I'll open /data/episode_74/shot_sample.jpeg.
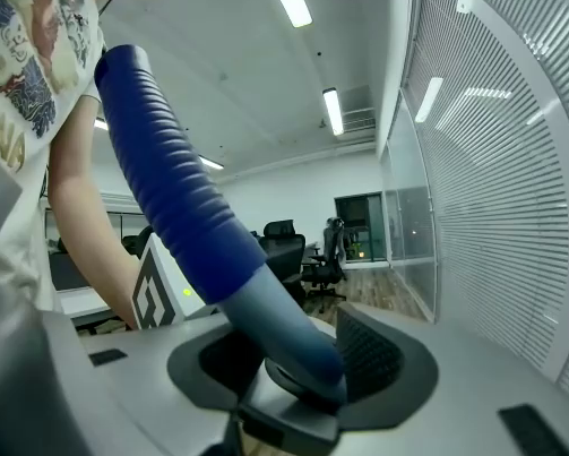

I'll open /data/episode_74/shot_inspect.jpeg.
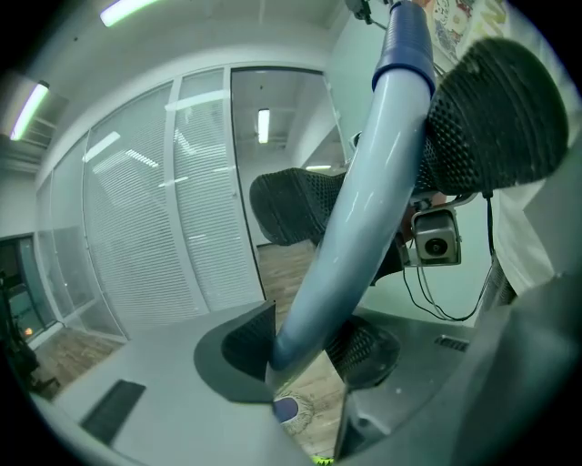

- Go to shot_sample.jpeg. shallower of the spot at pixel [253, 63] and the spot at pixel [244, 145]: spot at pixel [253, 63]
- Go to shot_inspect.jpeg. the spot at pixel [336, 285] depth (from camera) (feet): 0.2
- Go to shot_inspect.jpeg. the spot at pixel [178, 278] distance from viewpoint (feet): 2.7
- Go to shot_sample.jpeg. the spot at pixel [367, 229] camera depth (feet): 13.2
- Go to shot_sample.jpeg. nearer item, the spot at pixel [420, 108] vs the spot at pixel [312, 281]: spot at pixel [420, 108]
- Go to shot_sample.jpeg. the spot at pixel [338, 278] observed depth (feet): 7.1
